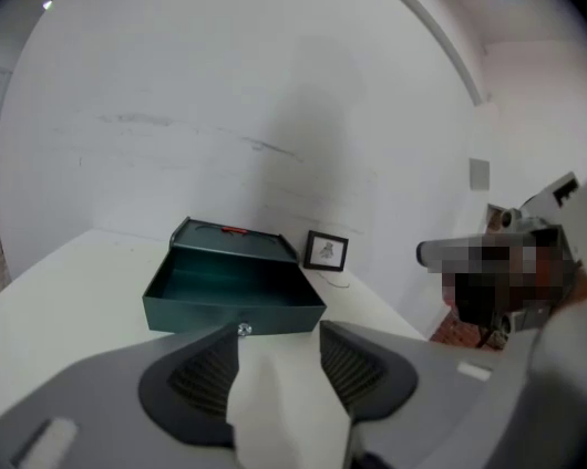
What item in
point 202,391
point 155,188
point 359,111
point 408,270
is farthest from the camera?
point 408,270

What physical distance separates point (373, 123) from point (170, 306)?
0.666 meters

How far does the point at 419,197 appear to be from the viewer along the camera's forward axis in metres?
0.654

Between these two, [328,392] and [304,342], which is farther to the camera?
[304,342]

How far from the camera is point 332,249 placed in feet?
1.714

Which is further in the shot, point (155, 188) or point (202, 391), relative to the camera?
point (155, 188)

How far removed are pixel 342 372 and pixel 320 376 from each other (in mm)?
164

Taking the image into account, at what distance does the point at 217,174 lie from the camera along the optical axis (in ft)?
1.159

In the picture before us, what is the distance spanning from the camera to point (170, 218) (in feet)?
1.104

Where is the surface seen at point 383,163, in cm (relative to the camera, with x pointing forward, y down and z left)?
(52.2, -24.6, -31.0)

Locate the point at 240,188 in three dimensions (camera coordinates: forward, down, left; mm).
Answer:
(383, -112, 125)

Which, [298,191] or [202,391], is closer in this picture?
[202,391]

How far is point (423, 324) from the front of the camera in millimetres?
1134

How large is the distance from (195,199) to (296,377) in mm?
395

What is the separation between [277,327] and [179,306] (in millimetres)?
133

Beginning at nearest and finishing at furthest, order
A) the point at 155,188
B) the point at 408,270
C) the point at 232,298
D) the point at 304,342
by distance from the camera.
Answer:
the point at 304,342 → the point at 232,298 → the point at 155,188 → the point at 408,270

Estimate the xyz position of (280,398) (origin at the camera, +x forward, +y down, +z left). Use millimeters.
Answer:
(133, 177, 10)

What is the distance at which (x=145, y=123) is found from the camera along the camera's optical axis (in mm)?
252

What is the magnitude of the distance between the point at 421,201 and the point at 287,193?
650mm

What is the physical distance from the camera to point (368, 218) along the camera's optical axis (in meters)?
0.567

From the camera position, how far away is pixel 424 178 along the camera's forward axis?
0.635 metres

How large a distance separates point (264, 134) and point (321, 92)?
0.205 m

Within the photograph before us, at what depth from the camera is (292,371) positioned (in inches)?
6.78
